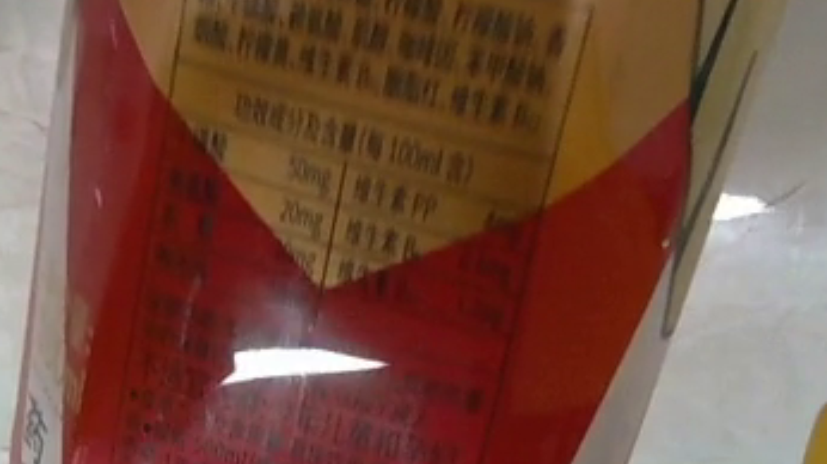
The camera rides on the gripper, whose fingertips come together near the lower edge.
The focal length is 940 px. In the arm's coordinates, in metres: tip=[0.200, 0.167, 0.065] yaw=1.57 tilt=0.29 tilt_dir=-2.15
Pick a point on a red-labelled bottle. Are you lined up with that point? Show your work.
Red-labelled bottle: pixel (376, 3)
Going straight down, the gripper lands at: (331, 455)
Offset right in the picture ≈ 0.006 m
Offset up in the picture ≈ 0.047 m
Picture right, in the arm's axes = (cos(yaw), sin(yaw)) = (cos(1.57), sin(1.57)) = (0.001, 1.000)
Picture up, in the arm's axes = (-sin(yaw), cos(yaw)) = (-1.000, 0.001)
Move = offset right × picture right + offset up × picture up = 0.006 × (0.001, 1.000) + 0.047 × (-1.000, 0.001) = (-0.047, 0.006) m
New position = tip + move = (0.200, 0.167) + (-0.047, 0.006) = (0.153, 0.173) m
Distance to move = √((-0.047)² + 0.006²) = 0.047 m
Lined up (within 0.02 m)? 0.047 ≥ 0.02, so no
